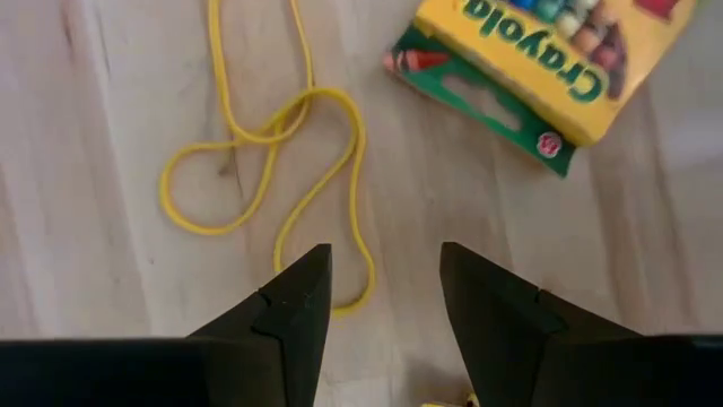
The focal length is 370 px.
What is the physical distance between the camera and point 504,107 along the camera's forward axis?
12.1cm

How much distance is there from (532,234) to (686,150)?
2.24 inches

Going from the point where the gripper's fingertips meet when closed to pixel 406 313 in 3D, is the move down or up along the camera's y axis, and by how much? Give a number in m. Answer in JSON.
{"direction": "down", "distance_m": 0.021}

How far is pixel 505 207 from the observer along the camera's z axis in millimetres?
126

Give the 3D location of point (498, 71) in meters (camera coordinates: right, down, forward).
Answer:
(0.043, -0.041, 0.115)

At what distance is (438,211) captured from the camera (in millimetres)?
128

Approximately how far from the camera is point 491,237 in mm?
127

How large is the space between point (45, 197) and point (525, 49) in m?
0.176

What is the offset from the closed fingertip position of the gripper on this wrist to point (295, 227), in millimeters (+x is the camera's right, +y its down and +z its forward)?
(-33, -10, 22)

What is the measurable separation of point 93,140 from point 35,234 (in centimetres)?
4.3

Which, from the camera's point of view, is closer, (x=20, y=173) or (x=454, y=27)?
(x=454, y=27)

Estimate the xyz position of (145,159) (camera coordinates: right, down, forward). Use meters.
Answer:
(-0.078, -0.016, 0.134)

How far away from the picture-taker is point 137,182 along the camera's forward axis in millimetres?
134

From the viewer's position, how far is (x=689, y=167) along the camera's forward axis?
0.122 meters

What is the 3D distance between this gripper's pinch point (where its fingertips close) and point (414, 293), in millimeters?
26

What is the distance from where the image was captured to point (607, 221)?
4.89 inches

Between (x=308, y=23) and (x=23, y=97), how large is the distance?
0.110 m

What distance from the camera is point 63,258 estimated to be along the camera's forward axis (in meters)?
0.138

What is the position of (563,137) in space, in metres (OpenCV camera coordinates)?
(0.066, -0.021, 0.120)

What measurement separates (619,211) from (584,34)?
0.194 ft

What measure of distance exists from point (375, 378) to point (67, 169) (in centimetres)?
13.7

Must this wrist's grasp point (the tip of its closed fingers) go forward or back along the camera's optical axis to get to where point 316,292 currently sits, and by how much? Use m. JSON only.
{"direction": "back", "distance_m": 0.027}

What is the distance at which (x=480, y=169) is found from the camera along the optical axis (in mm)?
126
